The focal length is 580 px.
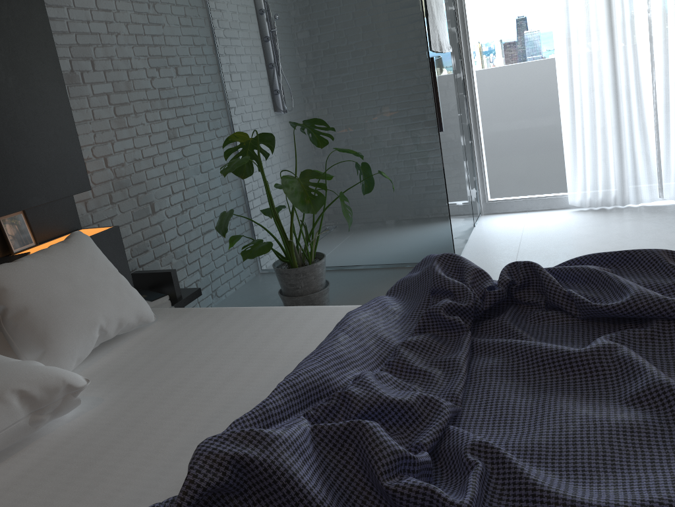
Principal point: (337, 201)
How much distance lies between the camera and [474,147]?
4583 mm

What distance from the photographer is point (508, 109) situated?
450cm

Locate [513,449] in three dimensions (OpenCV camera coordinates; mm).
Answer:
(315, 444, 1041)

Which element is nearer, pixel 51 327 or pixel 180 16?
pixel 51 327

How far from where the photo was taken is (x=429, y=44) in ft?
11.2

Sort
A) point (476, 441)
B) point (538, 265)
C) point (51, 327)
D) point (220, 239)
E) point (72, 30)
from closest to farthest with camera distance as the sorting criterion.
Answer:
point (476, 441) → point (538, 265) → point (51, 327) → point (72, 30) → point (220, 239)

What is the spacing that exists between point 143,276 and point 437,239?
1.75 m

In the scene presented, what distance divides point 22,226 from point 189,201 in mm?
1216

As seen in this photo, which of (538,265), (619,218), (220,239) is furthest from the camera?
(619,218)

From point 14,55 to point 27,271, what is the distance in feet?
2.91

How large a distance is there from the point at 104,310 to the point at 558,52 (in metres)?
3.52

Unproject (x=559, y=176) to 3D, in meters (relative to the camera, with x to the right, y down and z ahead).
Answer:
(1.71, -0.19, 4.48)

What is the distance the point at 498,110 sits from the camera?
14.9 ft

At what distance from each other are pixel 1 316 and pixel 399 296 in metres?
1.23

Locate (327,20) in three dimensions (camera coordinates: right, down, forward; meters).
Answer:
(-0.06, -1.10, 3.55)

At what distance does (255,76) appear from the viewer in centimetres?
381

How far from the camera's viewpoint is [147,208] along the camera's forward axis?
3122 millimetres

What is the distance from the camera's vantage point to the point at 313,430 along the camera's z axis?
1029mm

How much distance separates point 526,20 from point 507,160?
41.5 inches

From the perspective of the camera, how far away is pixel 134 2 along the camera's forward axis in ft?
10.4

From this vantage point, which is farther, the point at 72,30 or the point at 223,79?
the point at 223,79

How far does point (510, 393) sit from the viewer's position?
122 centimetres

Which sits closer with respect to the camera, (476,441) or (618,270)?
(476,441)
